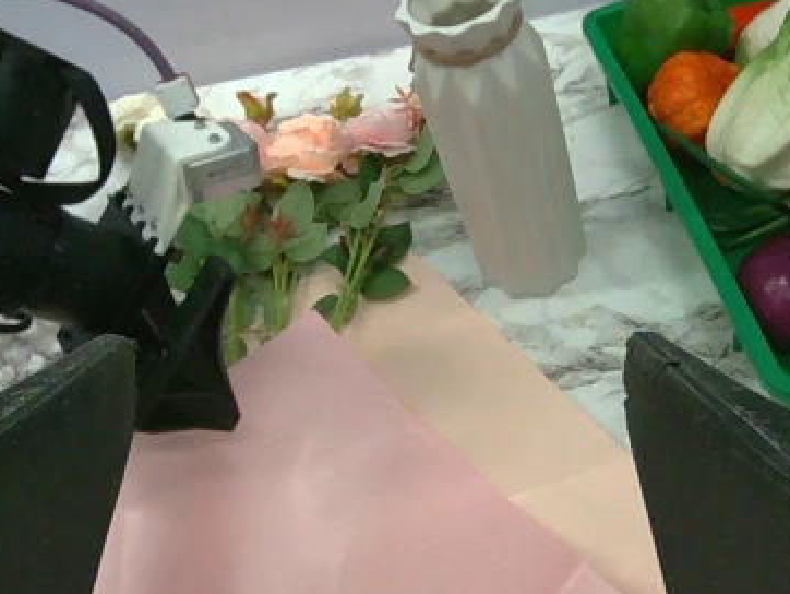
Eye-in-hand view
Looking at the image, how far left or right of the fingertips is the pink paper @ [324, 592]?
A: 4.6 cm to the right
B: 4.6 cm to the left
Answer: B
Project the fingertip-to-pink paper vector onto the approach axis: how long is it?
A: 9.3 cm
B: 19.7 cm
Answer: A
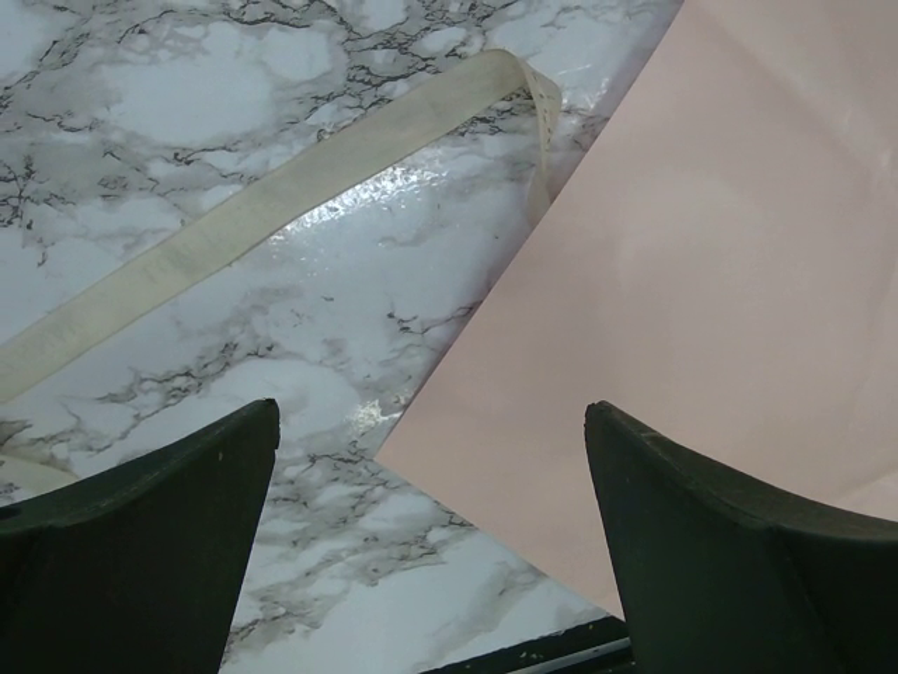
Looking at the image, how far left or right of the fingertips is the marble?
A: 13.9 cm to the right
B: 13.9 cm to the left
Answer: B
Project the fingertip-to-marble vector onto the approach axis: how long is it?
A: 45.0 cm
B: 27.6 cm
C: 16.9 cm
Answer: C
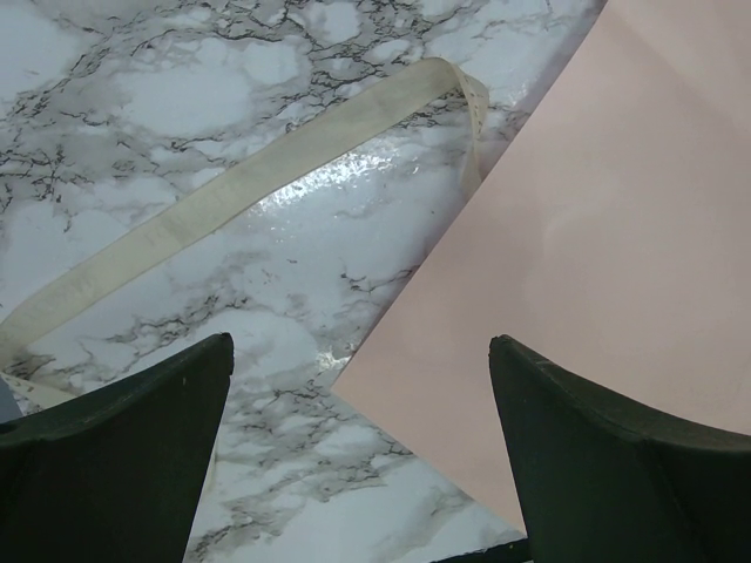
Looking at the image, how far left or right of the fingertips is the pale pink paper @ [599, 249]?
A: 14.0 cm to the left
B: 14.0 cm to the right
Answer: B
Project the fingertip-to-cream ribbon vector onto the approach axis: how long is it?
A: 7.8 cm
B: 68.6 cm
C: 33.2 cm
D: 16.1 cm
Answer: D
